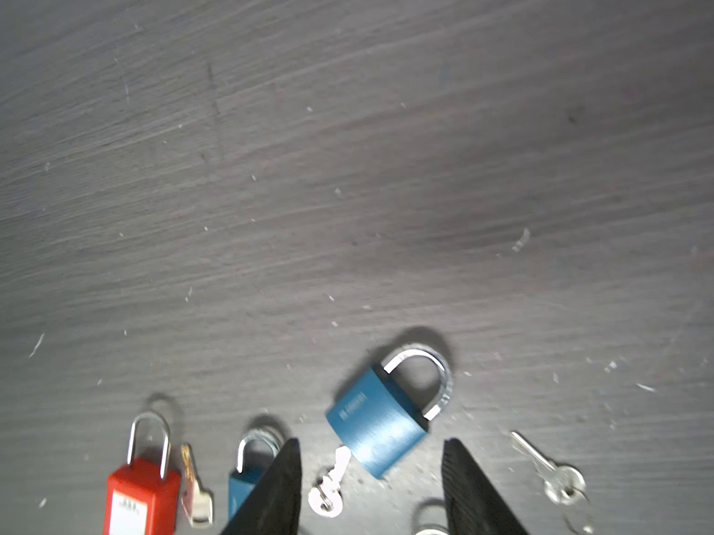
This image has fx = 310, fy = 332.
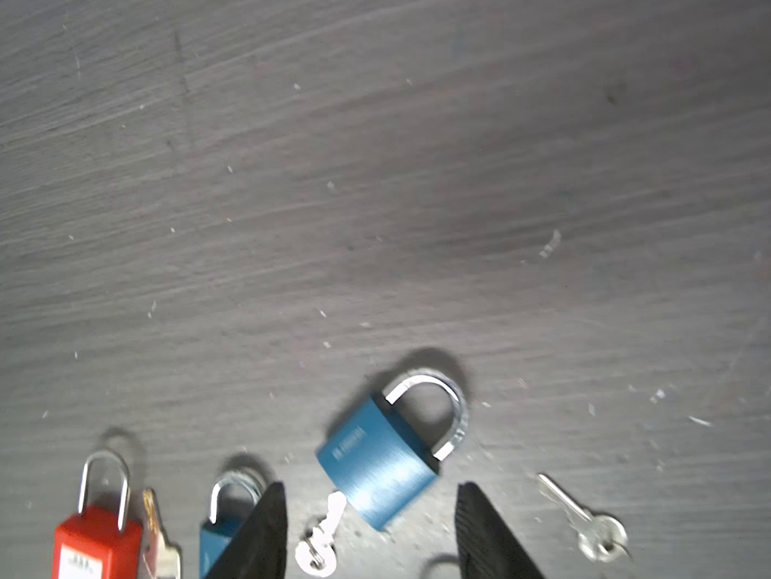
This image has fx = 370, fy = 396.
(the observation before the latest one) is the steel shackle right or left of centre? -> left
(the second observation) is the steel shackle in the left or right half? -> left
